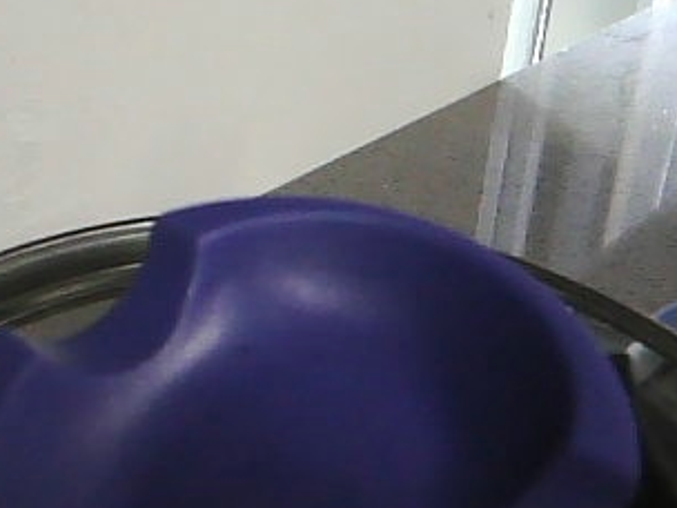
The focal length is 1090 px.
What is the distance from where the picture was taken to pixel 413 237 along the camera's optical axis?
0.350 ft

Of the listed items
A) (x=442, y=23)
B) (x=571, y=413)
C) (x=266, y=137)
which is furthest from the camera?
(x=442, y=23)

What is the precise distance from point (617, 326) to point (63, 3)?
0.402m

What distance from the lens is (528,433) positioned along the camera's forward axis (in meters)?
0.092

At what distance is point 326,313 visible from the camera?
104 millimetres

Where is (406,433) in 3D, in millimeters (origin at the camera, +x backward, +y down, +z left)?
(-96, 15, -6)

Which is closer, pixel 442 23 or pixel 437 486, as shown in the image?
pixel 437 486

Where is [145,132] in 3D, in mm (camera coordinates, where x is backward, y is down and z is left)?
(-616, -68, 109)

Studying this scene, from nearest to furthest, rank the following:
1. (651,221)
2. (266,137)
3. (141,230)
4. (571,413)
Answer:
1. (571,413)
2. (141,230)
3. (266,137)
4. (651,221)

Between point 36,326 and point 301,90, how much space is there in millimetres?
542

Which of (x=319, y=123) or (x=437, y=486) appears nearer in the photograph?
(x=437, y=486)

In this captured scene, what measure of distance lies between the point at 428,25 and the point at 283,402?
74.1 cm

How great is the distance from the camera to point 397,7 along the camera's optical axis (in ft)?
2.518

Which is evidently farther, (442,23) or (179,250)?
(442,23)

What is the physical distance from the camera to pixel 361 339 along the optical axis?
0.335ft

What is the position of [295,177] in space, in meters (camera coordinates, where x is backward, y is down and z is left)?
(-0.754, -0.053, 0.030)

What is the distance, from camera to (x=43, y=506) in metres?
0.083

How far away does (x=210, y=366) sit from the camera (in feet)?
0.321

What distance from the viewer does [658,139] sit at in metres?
0.865

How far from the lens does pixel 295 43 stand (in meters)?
0.690

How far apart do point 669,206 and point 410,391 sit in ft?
2.354

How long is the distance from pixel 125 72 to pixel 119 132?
0.116 feet

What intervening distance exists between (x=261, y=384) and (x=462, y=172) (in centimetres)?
70.2
